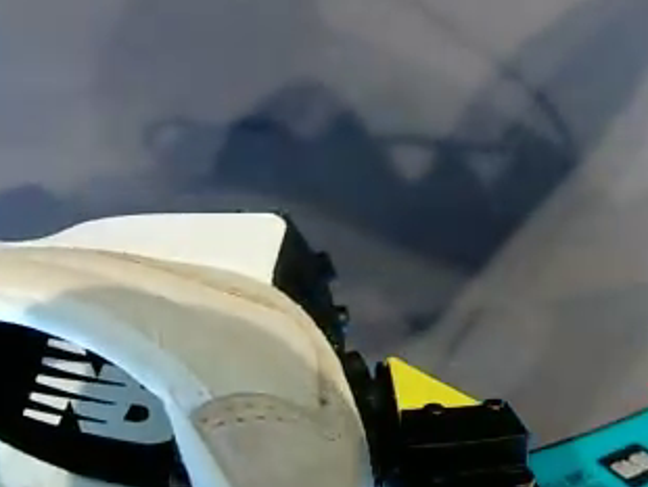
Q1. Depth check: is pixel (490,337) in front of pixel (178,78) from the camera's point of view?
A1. No

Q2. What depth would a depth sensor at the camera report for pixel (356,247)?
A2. I'd say 28.7 centimetres.

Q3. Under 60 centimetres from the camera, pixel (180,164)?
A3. Yes

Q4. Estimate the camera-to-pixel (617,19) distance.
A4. Maybe 29.7 centimetres.

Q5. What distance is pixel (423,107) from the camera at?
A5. Depth: 28.3 centimetres.

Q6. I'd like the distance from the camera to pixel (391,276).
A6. About 29.3 centimetres.

